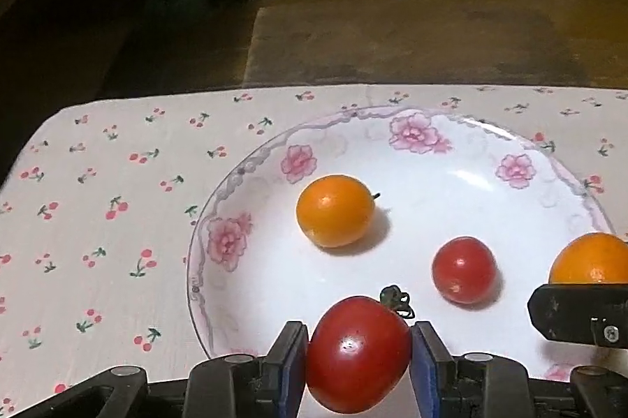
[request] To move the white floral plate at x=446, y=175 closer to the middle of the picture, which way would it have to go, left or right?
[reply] left
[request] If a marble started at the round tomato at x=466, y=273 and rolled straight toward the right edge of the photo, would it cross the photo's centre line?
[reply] no
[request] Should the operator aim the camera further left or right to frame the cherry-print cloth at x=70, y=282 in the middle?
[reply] left
